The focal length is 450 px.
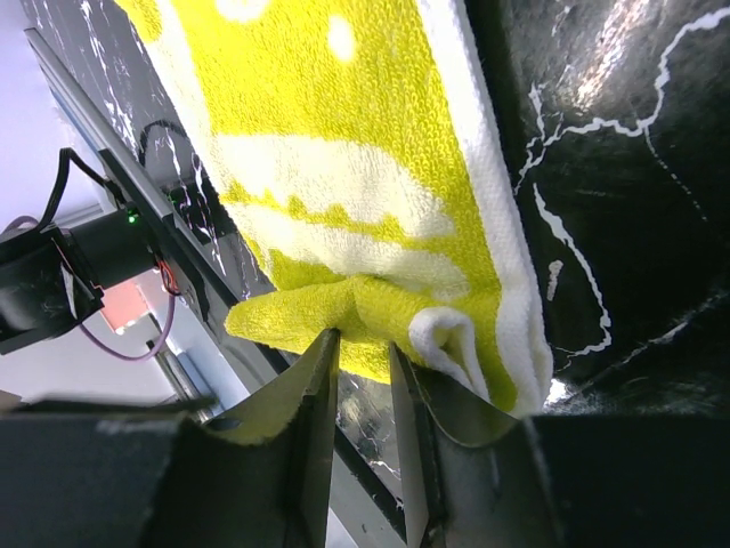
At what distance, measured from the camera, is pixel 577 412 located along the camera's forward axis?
0.364 feet

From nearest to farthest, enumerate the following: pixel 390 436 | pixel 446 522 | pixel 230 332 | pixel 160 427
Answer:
1. pixel 160 427
2. pixel 446 522
3. pixel 230 332
4. pixel 390 436

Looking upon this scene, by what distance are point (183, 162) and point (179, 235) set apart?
111 millimetres

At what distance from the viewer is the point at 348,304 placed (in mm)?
137

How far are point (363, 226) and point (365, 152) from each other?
0.073ft

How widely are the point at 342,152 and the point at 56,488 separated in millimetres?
98

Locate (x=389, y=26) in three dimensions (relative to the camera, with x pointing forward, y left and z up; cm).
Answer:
(8.6, -0.4, 4.9)

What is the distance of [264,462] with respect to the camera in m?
0.05

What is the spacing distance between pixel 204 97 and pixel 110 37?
16.9 cm

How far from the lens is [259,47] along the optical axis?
0.12 meters

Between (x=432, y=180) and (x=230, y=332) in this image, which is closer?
(x=432, y=180)

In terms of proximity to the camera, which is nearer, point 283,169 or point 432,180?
point 432,180

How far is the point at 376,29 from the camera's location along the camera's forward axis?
0.290 feet

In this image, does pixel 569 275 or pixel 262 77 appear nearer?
pixel 569 275

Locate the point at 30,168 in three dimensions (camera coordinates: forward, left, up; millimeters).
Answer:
(626, 481, 156)

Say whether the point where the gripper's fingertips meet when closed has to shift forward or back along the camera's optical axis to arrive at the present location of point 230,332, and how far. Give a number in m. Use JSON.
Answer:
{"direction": "forward", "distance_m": 0.039}

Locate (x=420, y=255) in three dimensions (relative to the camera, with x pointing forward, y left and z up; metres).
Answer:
(0.113, -0.013, 0.006)

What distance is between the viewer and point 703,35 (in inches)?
2.37

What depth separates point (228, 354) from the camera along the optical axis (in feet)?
1.37

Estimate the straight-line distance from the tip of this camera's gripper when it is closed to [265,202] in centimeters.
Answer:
6.1

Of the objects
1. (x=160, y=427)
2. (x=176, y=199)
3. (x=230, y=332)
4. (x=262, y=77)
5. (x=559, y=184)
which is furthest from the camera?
(x=176, y=199)

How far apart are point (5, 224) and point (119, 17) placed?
1.919ft

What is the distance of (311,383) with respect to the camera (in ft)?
0.32

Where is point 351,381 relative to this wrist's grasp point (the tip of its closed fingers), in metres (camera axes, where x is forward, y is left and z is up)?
(0.074, 0.007, -0.032)

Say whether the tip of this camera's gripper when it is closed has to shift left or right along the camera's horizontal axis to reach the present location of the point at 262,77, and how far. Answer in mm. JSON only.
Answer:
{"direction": "left", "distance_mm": 29}

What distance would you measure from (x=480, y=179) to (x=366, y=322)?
0.06 m

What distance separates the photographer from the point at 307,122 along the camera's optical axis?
0.12 metres
